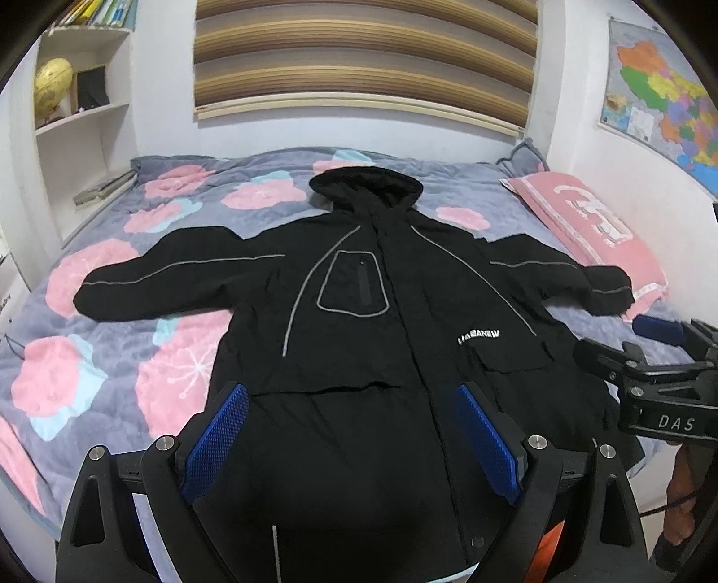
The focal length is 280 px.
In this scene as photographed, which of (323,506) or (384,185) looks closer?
(323,506)

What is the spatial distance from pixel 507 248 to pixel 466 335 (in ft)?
1.00

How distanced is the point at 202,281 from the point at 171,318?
0.247 feet

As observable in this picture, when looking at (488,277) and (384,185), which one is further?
(384,185)

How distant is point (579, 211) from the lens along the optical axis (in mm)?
626

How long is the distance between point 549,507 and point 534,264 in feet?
1.82

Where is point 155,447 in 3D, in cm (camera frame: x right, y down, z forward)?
(-6.0, 4.3, 6.1)

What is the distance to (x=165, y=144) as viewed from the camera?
771mm

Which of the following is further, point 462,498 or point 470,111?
point 470,111

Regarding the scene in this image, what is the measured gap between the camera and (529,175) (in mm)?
827

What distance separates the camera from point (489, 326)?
37.7cm

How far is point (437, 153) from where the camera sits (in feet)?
3.23

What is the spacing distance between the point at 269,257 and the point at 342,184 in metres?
0.31

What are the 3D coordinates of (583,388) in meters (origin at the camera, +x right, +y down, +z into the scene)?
(0.339, 0.118, 0.291)

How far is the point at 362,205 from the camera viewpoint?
0.60 meters

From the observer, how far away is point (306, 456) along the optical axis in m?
0.23

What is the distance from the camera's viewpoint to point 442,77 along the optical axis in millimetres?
737

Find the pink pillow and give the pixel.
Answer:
(597, 224)
